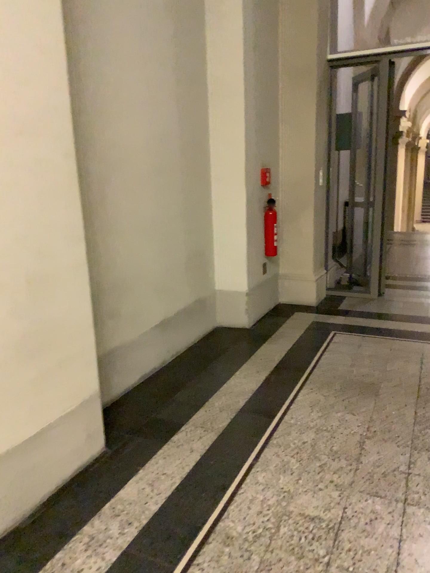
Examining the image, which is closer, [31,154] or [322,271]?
[31,154]

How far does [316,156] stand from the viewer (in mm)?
4254

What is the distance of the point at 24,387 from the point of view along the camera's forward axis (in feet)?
5.70

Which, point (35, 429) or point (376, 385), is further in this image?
point (376, 385)

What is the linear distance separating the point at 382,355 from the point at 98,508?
2100mm

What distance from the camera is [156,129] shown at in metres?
2.91

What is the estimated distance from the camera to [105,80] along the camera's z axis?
7.98 ft

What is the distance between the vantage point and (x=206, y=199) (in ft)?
11.9

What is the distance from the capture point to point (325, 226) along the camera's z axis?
181 inches

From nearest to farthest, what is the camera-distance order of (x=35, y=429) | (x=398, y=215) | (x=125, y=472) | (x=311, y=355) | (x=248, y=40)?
1. (x=35, y=429)
2. (x=125, y=472)
3. (x=311, y=355)
4. (x=248, y=40)
5. (x=398, y=215)

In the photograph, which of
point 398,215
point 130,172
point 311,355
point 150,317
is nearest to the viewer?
point 130,172

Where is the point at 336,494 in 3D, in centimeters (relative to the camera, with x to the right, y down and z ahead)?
(47, 83, 183)

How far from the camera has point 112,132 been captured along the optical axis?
251 cm

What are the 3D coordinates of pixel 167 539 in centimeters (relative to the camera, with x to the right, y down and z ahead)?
(-16, 90, 164)

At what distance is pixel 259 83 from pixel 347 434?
8.79ft

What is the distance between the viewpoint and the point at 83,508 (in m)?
1.80

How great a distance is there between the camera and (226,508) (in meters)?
1.78

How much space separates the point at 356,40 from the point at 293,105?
3.13 ft

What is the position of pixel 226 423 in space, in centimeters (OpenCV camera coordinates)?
(6, 72, 239)

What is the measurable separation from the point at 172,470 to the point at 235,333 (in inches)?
70.9

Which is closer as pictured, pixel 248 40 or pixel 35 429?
pixel 35 429

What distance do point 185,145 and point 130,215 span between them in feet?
2.77

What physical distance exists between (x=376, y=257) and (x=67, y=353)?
3.50 metres
